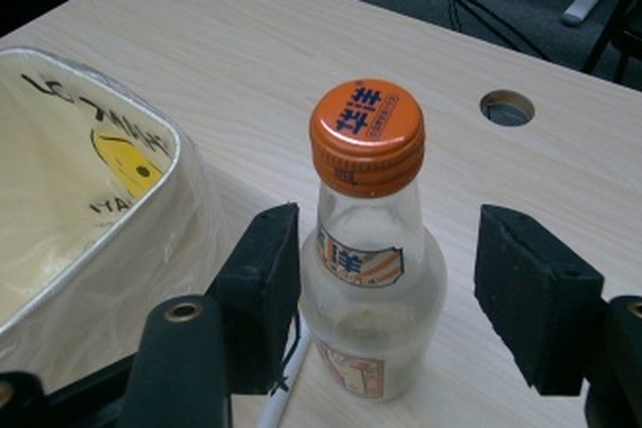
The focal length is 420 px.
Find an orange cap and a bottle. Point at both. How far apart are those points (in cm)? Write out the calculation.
Orange cap: at (368, 135), depth ≈ 9.9 cm
Bottle: at (374, 269), depth ≈ 12.2 cm
Difference in the image plane ≈ 3.5 cm
Depth difference = 12.2 - 9.9 = 2.3 cm
Distance = √(difference in the image plane² + depth difference²) = √(3.5² + 2.3²) = 4.2 cm
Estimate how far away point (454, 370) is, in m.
0.262
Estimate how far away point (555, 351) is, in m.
0.073
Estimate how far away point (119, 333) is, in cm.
18.9
